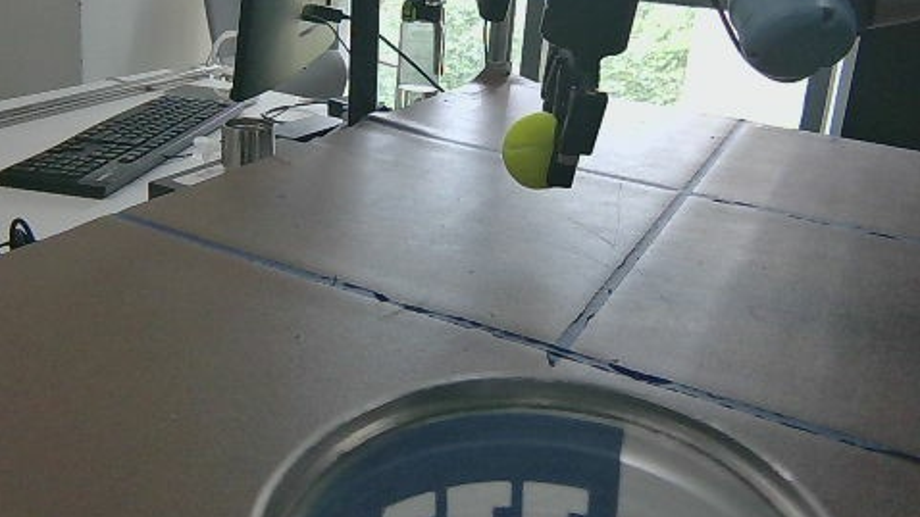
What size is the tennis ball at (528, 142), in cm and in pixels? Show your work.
True size ≈ 5.6 cm
Endpoints: (520, 183), (534, 114)
Apparent size = √((534 - 520)² + (183 - 114)²) = 70 px
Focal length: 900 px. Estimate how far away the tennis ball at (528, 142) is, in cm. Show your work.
Depth = focal length · true size / apparent size = 900 · 5.6 / 70 = 72.0 cm
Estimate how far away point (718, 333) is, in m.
0.639
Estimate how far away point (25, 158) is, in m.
1.172
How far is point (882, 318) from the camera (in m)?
0.683
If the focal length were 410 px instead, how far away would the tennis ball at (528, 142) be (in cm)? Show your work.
Depth = focal length · true size / apparent size = 410 · 5.6 / 70 = 32.8 cm
